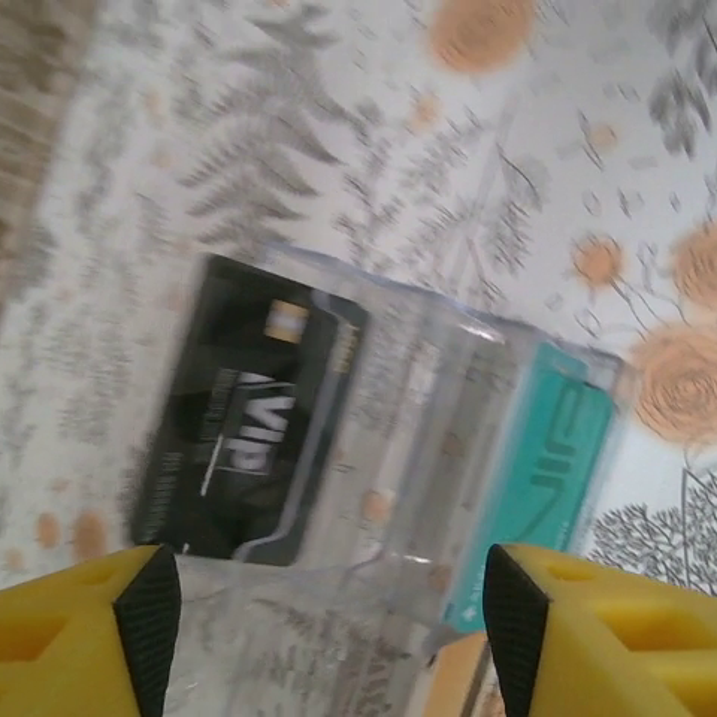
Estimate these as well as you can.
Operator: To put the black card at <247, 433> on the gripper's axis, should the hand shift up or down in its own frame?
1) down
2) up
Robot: 1) down
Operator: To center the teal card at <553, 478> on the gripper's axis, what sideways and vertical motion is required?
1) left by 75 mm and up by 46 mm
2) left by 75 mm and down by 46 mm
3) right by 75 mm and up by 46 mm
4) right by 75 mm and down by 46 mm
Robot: 4) right by 75 mm and down by 46 mm
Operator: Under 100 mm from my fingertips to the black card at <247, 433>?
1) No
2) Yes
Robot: 2) Yes
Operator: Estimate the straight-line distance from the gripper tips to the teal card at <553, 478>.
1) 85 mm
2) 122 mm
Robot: 2) 122 mm
